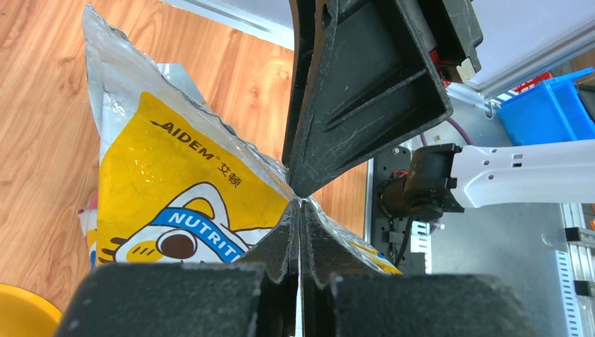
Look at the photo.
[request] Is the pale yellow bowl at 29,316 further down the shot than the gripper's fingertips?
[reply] Yes.
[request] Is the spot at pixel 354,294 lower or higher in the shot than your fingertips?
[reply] In the shot, the spot at pixel 354,294 appears lower than the fingertips.
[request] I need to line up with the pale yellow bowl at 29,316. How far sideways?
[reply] 10.4 inches to the left or so.
